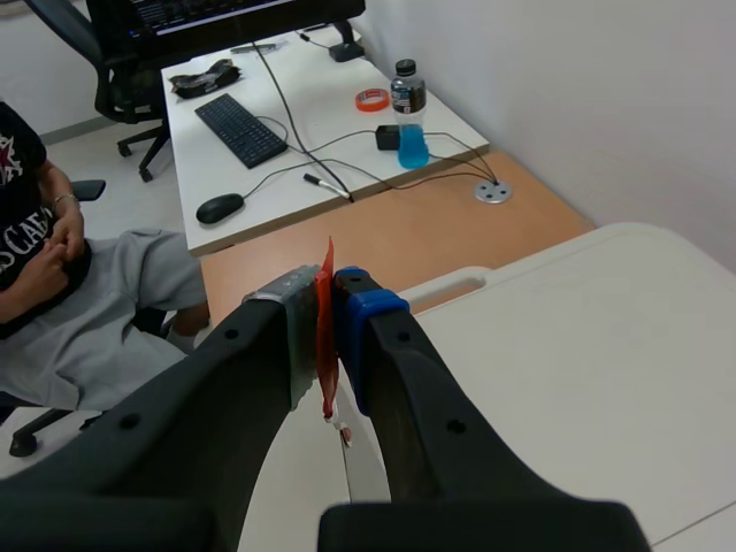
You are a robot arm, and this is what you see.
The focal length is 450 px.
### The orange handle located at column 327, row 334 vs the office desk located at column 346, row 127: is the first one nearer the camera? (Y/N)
Y

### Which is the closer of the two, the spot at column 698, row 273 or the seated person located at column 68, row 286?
the spot at column 698, row 273

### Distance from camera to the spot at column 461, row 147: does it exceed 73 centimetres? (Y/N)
Y

